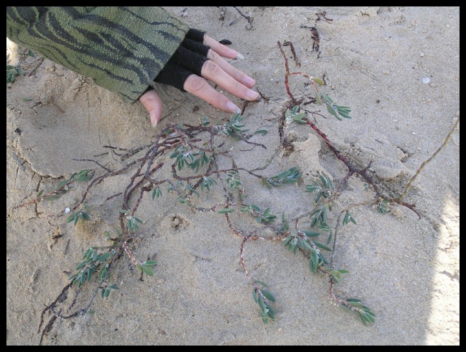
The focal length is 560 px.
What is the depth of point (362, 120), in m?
0.49
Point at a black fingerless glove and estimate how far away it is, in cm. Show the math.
Pixel: (185, 60)
Edges: (167, 84), (204, 32)
Span in pixels = √((204 - 167)² + (84 - 32)²) = 64 px
Physical span ≈ 6.0 cm
Depth = focal length · physical span / span in pixels = 560 · 6.0 / 64 = 52.5 cm
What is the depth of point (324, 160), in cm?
45.7
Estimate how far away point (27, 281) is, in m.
0.43
